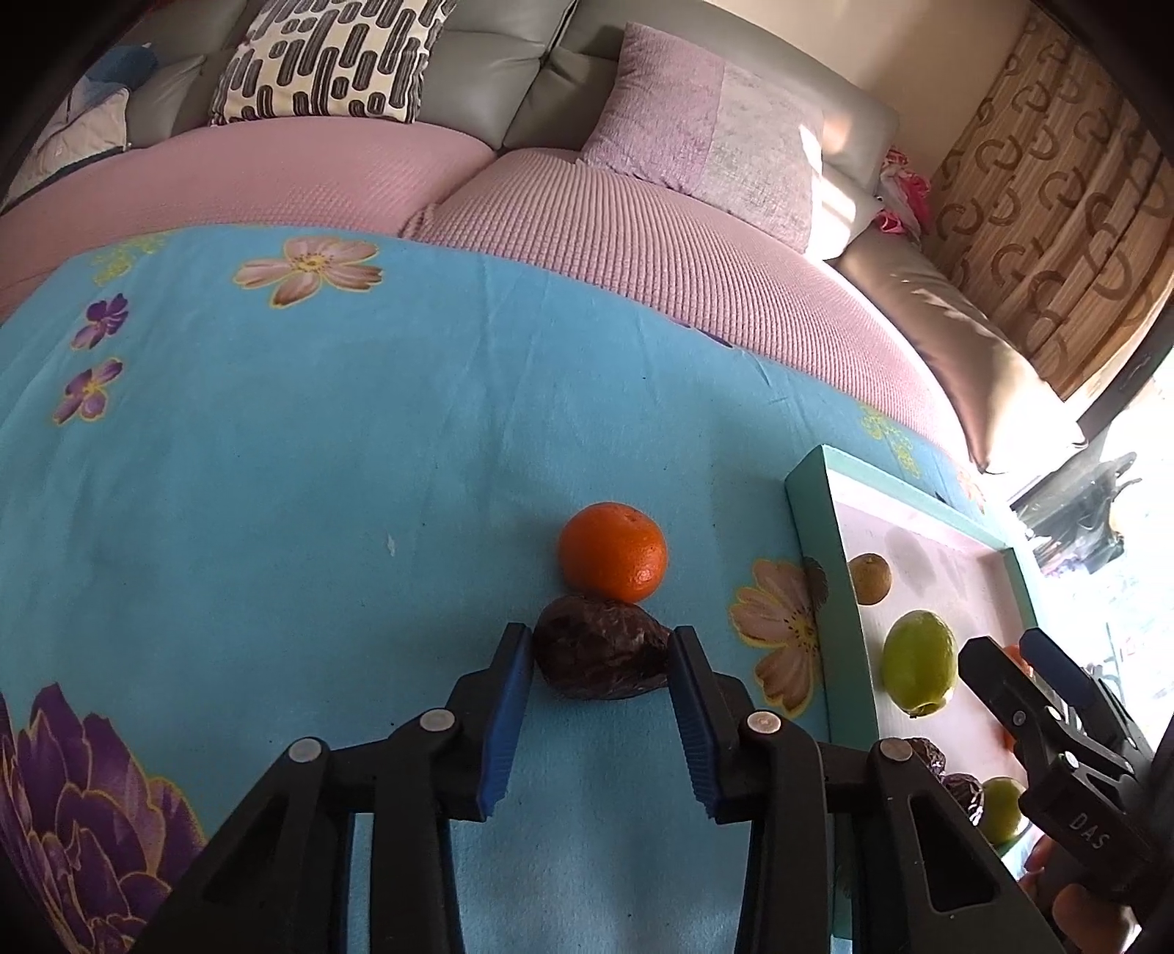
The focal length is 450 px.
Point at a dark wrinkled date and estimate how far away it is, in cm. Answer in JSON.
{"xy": [593, 647], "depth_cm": 11.3}
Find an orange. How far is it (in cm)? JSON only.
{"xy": [613, 551], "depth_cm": 13.6}
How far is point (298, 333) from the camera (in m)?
0.159
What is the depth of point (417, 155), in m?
0.375
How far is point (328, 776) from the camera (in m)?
0.060
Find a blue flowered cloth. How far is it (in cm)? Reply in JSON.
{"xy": [295, 465], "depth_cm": 13.2}
